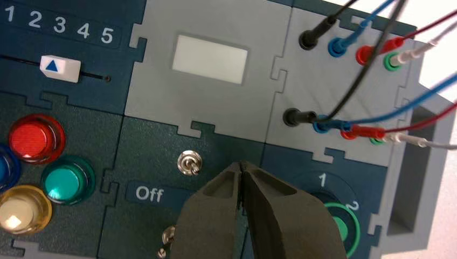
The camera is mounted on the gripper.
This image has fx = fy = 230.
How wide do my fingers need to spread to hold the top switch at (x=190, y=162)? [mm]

17 mm or so.

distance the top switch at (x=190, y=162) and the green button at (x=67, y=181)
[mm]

79 mm or so.

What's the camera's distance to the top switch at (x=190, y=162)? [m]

Approximately 0.160 m.

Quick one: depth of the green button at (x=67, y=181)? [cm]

Roughly 14.5 cm from the viewpoint.

